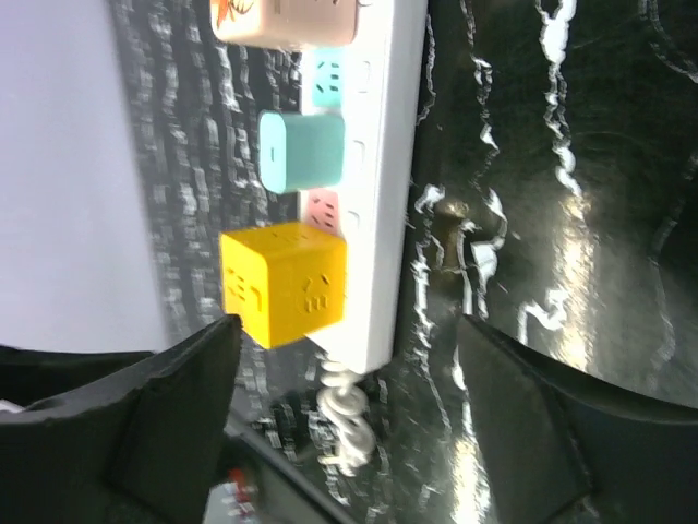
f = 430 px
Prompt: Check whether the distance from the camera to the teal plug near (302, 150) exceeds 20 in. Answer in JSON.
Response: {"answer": false}

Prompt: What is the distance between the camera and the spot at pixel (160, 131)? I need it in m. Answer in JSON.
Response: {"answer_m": 0.599}

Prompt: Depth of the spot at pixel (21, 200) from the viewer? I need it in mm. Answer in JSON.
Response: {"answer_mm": 680}

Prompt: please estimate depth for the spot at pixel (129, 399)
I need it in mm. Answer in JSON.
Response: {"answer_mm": 77}

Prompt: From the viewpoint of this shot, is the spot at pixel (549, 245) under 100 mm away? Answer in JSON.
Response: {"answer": false}

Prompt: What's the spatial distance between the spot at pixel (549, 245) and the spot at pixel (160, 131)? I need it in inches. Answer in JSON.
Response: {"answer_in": 22.4}

